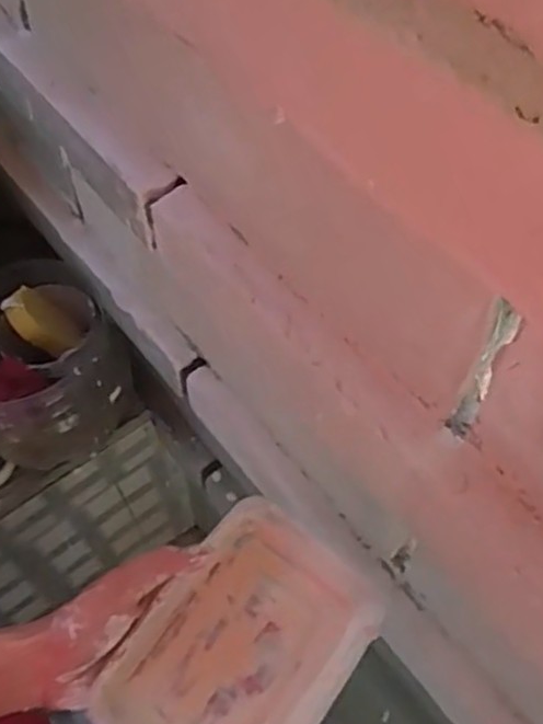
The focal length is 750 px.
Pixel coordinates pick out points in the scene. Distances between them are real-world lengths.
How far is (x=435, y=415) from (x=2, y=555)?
83.4cm

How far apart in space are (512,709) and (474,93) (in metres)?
0.581

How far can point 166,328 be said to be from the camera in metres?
0.890

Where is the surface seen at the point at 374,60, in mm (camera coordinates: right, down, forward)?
(42, -124, 313)

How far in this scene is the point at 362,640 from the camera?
0.458 meters

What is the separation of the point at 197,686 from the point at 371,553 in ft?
1.092

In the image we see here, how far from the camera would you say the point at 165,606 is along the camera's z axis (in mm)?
446

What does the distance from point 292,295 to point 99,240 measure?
483 mm

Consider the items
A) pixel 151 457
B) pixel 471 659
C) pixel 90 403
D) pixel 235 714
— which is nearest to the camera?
pixel 235 714

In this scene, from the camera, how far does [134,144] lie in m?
0.661

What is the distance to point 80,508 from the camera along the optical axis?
1.177 m

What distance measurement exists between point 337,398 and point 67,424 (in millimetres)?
521

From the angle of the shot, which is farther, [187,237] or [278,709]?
[187,237]

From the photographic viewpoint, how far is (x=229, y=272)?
618 mm

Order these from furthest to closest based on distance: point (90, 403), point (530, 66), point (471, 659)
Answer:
point (90, 403) → point (471, 659) → point (530, 66)

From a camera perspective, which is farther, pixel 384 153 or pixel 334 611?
pixel 334 611

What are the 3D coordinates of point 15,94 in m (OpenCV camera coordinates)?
(-0.267, -0.279, 0.769)

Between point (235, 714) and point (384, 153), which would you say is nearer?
point (384, 153)

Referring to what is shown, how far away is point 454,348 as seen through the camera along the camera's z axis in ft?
1.521

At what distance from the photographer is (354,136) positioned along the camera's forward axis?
0.358m

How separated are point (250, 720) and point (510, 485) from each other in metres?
0.222

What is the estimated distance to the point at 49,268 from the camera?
1017 millimetres

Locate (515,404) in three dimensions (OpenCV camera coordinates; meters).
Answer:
(0.144, 0.025, 0.451)
